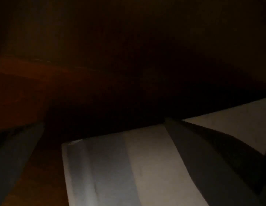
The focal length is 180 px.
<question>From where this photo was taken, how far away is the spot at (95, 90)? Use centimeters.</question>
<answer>Approximately 13.9 centimeters.</answer>
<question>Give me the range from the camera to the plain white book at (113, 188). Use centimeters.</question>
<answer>10.2 centimeters.</answer>
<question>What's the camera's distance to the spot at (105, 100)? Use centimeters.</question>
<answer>13.8 centimeters or so.</answer>
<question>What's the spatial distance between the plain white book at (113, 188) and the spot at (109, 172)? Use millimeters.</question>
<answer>Approximately 9 millimeters.</answer>
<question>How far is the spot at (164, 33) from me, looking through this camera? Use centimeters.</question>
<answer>Somewhere near 10.6 centimeters.</answer>
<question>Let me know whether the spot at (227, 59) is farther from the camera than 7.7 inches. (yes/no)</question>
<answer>no</answer>
